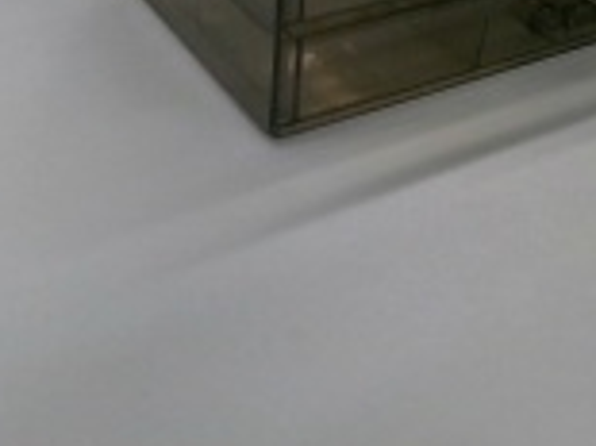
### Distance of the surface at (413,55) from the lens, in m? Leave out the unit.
0.275

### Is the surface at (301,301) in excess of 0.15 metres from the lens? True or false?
True.

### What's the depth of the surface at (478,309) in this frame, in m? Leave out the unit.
0.220

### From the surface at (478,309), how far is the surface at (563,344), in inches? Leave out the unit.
0.9

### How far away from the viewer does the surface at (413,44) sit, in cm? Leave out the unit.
27.2

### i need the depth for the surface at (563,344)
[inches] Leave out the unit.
8.4

